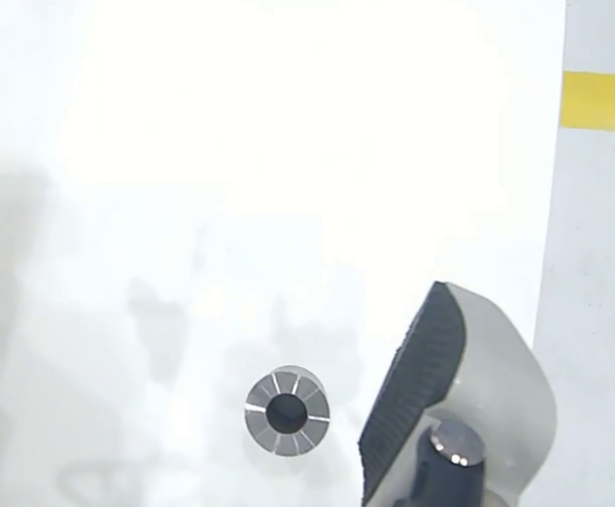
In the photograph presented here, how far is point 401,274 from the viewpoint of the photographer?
10.95 inches

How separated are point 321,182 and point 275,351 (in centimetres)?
9.9

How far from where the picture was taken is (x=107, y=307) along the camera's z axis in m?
0.278

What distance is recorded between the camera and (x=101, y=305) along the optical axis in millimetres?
278

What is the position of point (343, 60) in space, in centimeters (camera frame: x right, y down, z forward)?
(2.0, -10.9, 29.7)

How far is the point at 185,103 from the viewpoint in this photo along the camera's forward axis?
0.296 metres

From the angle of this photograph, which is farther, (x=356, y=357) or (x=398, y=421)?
(x=356, y=357)

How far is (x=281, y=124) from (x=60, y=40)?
165 millimetres

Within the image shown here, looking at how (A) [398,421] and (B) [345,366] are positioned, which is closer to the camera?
(A) [398,421]

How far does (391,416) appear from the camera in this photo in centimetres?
9.3

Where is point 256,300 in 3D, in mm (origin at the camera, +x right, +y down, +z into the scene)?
(-30, 31, 277)

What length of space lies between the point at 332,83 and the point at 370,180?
0.203 feet

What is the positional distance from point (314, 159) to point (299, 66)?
0.058 metres

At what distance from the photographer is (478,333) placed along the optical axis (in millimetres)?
89

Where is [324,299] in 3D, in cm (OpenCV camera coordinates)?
(0.8, 2.9, 27.7)

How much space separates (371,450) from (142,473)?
0.722 feet

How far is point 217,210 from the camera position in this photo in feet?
0.936

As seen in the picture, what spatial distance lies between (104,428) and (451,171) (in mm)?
245

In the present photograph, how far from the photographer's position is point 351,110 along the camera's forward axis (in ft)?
0.958

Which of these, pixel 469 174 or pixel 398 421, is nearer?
pixel 398 421

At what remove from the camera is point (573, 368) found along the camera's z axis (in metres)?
0.831
